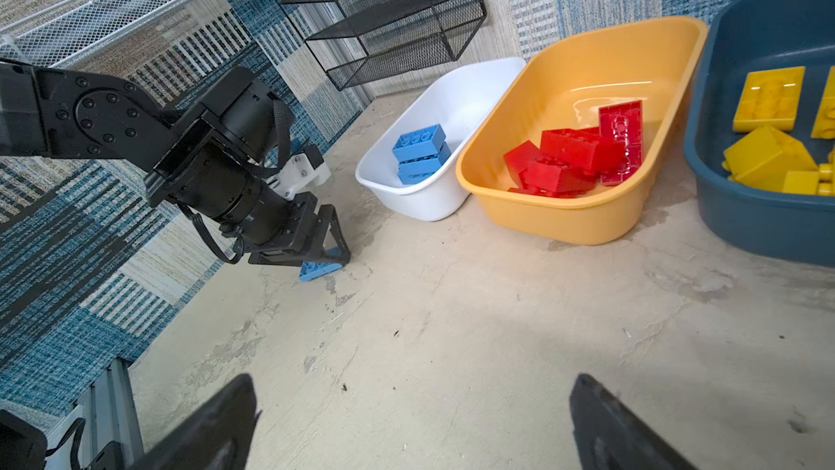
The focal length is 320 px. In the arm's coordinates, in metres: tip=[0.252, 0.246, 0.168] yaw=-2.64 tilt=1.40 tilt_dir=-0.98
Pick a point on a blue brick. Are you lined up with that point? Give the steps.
Blue brick: at (417, 144)
Going straight down, the gripper lands: below the image
Gap right in the image ~ -0.028 m
Gap up in the image ~ 0.312 m
Image right, in the arm's axes = (cos(yaw), sin(yaw)) = (cos(-2.64), sin(-2.64)) = (-0.877, -0.481)
Image up, in the arm's axes = (-sin(yaw), cos(yaw)) = (0.481, -0.877)
Move = gap right * image right + gap up * image up = -0.028 * (-0.877, -0.481) + 0.312 * (0.481, -0.877) = (0.175, -0.260) m
Target = tip + move = (0.252, 0.246) + (0.175, -0.260) = (0.427, -0.014) m
Distance to move = sqrt(0.175**2 + (-0.260)**2) = 0.313 m
Lined up (within 0.02 m)? 0.313 >= 0.02, so no
